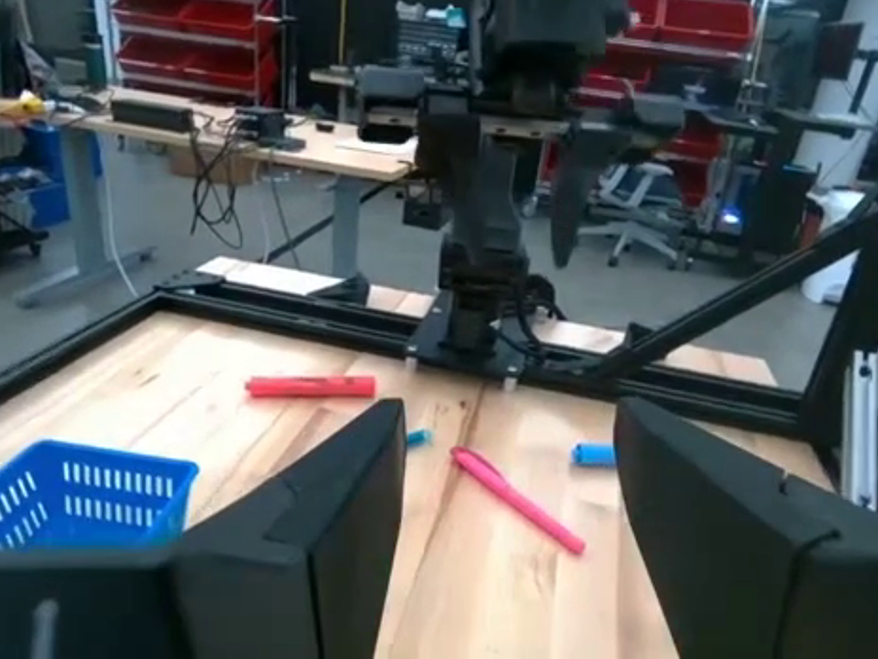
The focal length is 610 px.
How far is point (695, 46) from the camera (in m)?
4.018
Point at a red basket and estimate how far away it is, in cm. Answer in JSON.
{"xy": [144, 6], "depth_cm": 444.3}
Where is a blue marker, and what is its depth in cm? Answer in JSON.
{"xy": [591, 453], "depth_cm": 53.6}
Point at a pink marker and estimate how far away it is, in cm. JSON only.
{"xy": [468, 459], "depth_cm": 51.7}
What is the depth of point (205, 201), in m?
2.116
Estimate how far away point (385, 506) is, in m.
0.087
